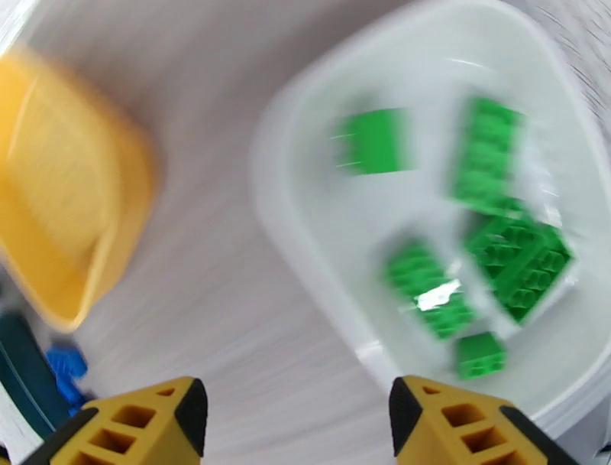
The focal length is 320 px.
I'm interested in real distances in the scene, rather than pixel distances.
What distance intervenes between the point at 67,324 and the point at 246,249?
0.15 meters

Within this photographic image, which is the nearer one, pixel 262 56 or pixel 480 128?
pixel 480 128

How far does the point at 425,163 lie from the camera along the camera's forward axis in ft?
0.58

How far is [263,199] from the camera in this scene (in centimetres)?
19.8

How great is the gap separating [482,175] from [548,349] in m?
0.14

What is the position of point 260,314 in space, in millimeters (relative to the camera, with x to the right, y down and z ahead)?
(-30, 54, 219)

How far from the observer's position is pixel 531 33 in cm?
9.1

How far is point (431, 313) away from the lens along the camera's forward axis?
17.7 centimetres

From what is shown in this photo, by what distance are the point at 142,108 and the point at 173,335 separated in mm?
178

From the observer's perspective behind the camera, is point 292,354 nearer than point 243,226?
No

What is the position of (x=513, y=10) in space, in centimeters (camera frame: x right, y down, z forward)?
(9.1, -9.8, 8.5)

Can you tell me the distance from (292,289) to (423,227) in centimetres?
9.2

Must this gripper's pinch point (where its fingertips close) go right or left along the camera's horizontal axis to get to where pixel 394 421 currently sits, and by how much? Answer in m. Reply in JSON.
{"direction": "right", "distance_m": 0.026}

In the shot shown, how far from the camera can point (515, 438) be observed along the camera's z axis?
47mm

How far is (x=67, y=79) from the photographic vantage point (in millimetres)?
199

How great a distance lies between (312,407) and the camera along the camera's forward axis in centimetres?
23.7

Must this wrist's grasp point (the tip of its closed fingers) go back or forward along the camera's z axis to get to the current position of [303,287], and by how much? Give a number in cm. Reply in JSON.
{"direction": "forward", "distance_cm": 11.9}

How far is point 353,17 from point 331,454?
0.35 m

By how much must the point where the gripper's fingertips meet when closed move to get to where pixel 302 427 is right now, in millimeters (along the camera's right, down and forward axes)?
(-4, 118, 156)

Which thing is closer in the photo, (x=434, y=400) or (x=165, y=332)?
(x=434, y=400)

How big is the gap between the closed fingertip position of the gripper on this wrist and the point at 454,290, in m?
0.12

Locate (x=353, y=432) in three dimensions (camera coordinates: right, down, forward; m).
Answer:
(0.043, 0.171, 0.239)

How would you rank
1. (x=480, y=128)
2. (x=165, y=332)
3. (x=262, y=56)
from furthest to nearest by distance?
(x=165, y=332) → (x=262, y=56) → (x=480, y=128)

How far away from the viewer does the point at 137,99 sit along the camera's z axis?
19.4 cm

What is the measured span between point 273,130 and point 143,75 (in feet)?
0.37

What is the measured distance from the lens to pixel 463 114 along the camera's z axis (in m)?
0.16

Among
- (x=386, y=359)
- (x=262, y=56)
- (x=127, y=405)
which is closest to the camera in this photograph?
(x=127, y=405)
